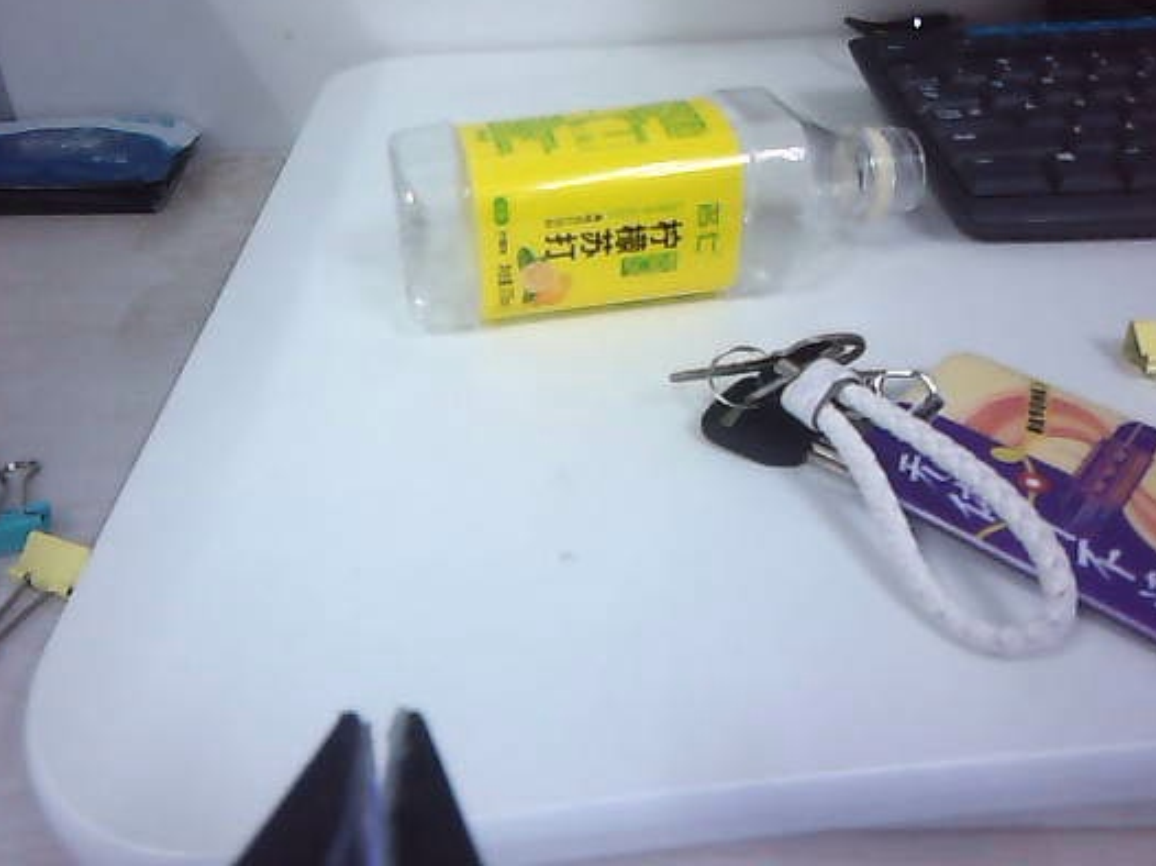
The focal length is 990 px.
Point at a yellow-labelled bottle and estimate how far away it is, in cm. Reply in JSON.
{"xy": [612, 207], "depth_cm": 30.3}
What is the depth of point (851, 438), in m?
0.24
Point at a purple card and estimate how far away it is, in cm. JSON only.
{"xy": [1060, 493], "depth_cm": 23.8}
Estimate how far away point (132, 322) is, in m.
0.46
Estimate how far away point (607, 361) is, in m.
0.31
